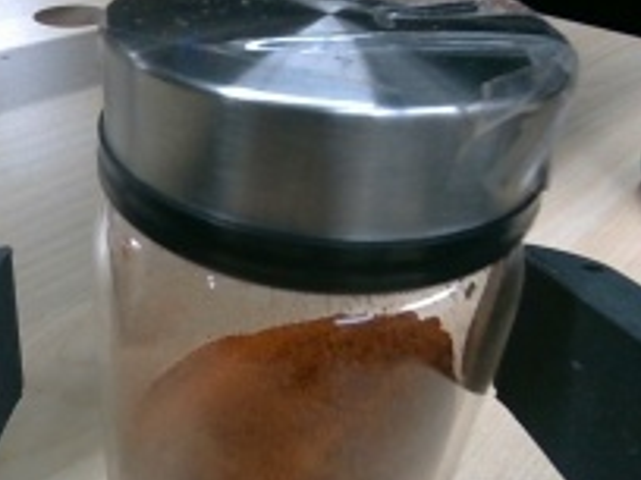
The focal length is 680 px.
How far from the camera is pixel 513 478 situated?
0.635ft

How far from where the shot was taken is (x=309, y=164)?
0.258 feet

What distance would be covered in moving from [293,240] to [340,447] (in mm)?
31

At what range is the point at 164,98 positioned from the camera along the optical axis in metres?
0.063

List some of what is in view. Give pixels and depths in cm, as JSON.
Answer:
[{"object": "spice jar", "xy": [325, 330], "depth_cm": 7.3}]

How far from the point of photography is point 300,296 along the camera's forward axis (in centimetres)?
7.2

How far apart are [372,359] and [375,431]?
21 mm

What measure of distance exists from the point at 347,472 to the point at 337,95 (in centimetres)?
5.0

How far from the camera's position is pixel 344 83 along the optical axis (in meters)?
0.067

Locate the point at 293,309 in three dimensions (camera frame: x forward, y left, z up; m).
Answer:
(0.072, 0.003, -0.007)

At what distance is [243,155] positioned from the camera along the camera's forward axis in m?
0.064

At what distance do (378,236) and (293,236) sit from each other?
0.042ft

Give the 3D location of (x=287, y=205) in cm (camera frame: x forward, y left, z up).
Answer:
(7.6, 0.4, 0.4)

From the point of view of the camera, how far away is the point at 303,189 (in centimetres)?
8.0

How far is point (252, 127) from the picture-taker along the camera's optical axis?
6.4 centimetres
